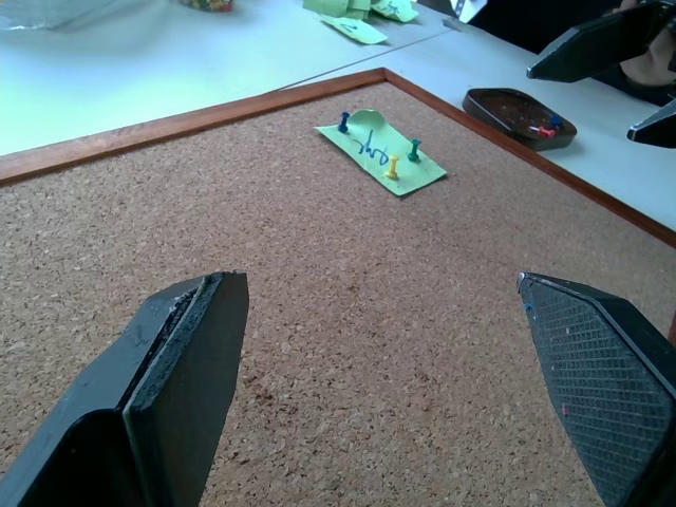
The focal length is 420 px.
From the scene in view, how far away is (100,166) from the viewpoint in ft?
0.683

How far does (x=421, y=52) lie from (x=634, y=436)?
0.478 meters

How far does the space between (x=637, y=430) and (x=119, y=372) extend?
0.079m

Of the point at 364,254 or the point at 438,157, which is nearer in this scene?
the point at 364,254

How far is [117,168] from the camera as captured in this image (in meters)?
0.210

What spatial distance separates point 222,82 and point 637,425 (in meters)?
0.317

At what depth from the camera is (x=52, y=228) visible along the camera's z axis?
17.4cm

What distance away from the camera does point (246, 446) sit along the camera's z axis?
5.18 inches

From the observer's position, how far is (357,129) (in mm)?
289

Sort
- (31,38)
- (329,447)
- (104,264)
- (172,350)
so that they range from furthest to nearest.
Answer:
(31,38), (104,264), (329,447), (172,350)

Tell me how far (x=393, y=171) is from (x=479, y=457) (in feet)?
0.548

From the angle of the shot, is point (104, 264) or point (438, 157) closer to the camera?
point (104, 264)

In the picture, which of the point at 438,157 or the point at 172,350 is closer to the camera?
the point at 172,350

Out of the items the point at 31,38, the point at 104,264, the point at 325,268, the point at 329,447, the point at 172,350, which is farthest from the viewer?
the point at 31,38

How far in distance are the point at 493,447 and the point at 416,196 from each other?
5.74 inches

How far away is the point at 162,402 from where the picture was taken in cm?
5.9

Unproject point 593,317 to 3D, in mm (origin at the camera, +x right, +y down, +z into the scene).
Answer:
(46, 11, 75)

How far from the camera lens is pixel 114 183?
0.663ft

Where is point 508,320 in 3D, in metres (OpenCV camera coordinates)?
(0.080, 0.030, 0.196)

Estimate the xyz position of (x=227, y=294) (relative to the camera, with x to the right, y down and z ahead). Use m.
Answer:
(-0.024, 0.008, 0.089)

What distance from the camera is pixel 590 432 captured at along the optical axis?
0.075 meters

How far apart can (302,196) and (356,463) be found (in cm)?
13.8

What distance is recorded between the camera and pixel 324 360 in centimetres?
15.9
